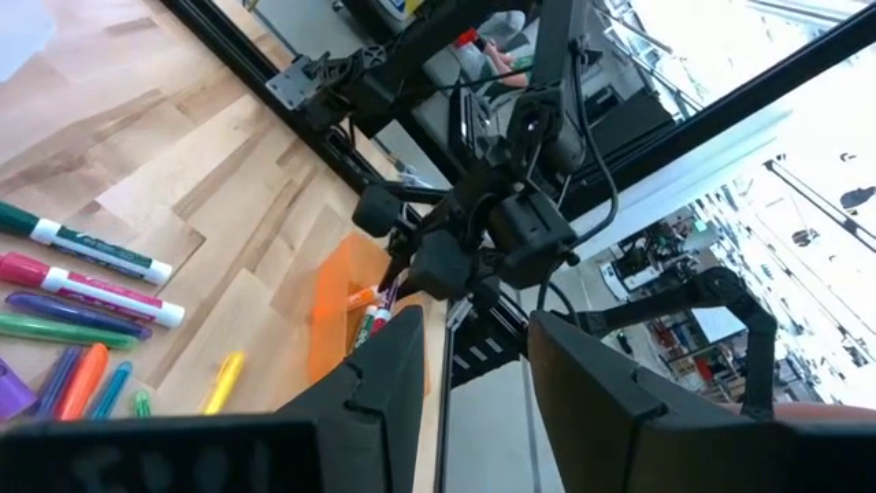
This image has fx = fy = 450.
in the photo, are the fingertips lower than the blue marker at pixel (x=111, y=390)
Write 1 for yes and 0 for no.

0.

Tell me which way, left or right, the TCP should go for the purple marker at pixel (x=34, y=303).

The purple marker at pixel (x=34, y=303)? left.

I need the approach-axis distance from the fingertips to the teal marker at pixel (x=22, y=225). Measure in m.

Still 0.197 metres.

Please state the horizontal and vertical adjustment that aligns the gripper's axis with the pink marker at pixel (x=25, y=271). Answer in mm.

In gripper coordinates, pointing the fingers straight at the pink marker at pixel (x=25, y=271) calls for a shift of 288 millimetres left and 56 millimetres down.

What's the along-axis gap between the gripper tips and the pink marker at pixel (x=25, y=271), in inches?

The pink marker at pixel (x=25, y=271): 6.8 inches.

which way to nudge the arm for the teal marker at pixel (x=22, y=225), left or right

Left for the teal marker at pixel (x=22, y=225).

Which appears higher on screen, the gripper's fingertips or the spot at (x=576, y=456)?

In the picture, the gripper's fingertips appear higher than the spot at (x=576, y=456).

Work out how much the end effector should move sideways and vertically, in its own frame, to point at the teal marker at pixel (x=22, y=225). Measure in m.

The in-plane displacement from the gripper axis to the teal marker at pixel (x=22, y=225) amounts to 0.304 metres left and 0.031 metres down.

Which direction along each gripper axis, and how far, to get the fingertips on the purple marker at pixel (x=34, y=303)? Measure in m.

The gripper should go 0.278 metres left, 0.074 metres down and 0.162 metres forward.

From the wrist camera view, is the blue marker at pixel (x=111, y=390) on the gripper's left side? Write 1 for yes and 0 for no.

1

